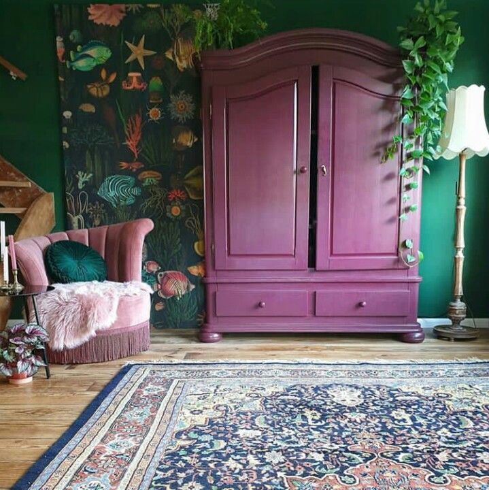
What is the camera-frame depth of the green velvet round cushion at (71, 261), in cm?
255.9
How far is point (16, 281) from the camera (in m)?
2.059
